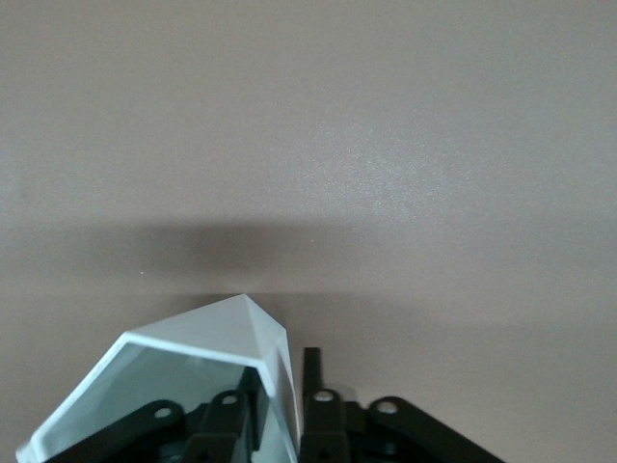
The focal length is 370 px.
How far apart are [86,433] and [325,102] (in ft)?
0.597

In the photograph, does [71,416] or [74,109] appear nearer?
[71,416]

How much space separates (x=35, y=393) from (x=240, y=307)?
137mm

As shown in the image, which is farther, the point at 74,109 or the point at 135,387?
the point at 74,109

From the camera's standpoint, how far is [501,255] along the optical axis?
0.671 ft

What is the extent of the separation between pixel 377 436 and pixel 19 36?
0.841ft

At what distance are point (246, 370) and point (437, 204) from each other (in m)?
0.131

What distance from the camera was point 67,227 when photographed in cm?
20.5

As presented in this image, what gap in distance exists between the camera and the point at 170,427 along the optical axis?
0.344 feet

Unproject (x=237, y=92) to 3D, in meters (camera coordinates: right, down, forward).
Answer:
(-0.039, -0.076, 0.199)

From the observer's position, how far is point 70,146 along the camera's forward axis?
0.664 ft

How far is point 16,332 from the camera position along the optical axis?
20.9 cm

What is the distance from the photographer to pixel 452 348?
208mm

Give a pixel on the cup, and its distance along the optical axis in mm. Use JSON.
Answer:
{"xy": [207, 372], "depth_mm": 189}

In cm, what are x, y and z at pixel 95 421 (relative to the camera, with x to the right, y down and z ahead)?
(-8.3, 7.3, 14.3)

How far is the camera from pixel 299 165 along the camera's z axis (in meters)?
0.202

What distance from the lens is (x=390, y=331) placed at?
8.18 inches

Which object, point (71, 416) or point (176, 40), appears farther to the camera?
point (176, 40)
